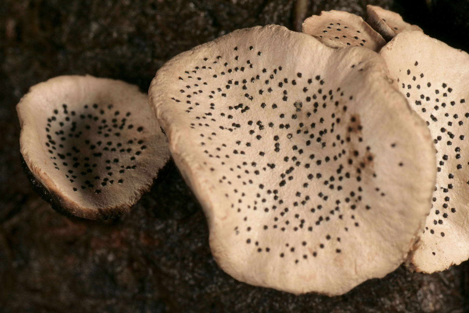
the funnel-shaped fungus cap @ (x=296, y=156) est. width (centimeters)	1.1
